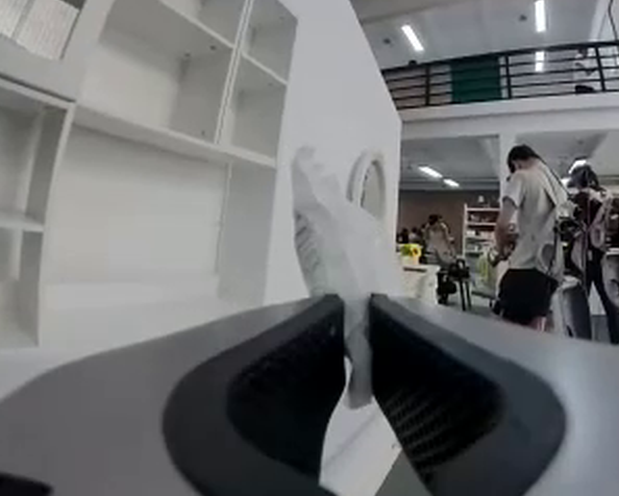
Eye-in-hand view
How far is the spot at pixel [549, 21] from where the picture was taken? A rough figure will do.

12 ft

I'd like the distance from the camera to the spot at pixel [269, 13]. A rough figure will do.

3 ft

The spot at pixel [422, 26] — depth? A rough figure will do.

15 ft

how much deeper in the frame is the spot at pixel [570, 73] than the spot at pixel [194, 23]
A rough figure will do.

8 ft

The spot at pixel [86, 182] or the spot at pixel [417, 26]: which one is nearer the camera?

the spot at pixel [86, 182]

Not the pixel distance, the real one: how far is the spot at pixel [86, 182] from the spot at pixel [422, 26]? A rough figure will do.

20 ft

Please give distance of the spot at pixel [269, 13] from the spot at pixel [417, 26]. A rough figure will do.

17 ft

